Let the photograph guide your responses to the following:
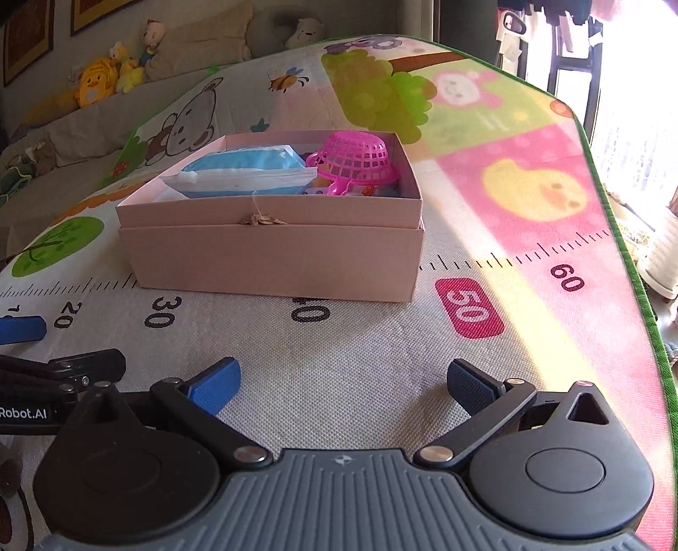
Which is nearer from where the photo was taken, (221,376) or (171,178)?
(221,376)

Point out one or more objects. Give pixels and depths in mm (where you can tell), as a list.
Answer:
- crinkly blue wipes pack (245, 171): 178 mm
- play mat (529, 140): 329 mm
- pink cardboard box (276, 254): 176 mm
- pink plastic mesh strainer (354, 156)

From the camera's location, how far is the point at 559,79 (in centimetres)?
194.5

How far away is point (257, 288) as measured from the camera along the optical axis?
19.3 centimetres

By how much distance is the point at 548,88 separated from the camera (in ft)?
6.93

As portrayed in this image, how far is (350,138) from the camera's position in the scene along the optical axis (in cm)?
23.6

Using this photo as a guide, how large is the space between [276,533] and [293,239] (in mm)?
148

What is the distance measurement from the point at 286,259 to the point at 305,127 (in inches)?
14.43

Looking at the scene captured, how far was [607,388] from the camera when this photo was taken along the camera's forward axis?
0.13 meters

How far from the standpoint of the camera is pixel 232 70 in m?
0.57

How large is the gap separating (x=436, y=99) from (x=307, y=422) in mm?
452

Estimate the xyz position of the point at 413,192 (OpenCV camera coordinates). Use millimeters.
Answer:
(40, -54, 175)

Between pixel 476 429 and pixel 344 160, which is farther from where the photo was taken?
pixel 344 160

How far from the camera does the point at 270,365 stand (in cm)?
15.6

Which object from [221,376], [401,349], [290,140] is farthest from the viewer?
[290,140]

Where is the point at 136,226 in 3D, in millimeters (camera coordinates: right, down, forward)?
(-135, -38, 171)

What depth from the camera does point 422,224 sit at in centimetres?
16.2

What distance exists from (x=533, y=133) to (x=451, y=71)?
174 mm
